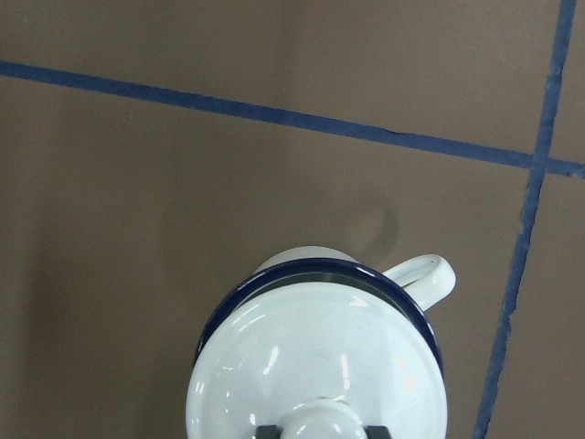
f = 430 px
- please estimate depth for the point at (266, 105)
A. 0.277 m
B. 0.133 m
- A
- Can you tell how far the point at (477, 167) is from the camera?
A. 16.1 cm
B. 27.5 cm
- B
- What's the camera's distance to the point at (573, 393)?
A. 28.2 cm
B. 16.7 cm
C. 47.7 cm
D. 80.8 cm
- A
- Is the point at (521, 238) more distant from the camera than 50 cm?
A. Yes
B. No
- B
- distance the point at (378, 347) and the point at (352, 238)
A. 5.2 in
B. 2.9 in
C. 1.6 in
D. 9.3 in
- A
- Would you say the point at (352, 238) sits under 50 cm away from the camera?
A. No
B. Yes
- B
